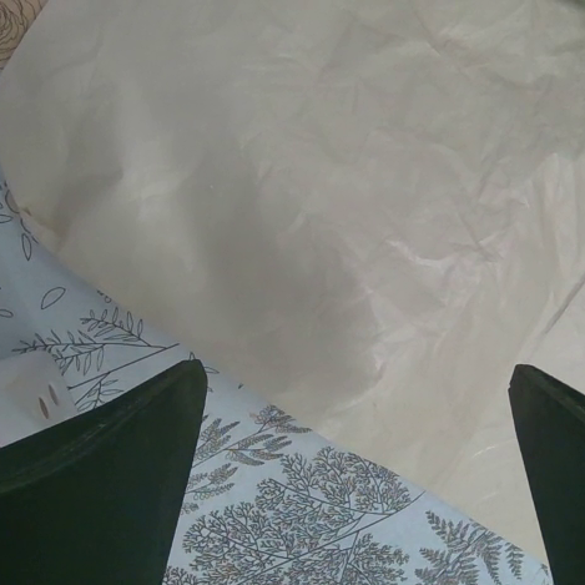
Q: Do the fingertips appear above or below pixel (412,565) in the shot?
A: above
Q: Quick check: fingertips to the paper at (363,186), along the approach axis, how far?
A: 3.8 inches
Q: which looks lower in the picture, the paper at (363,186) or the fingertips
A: the fingertips
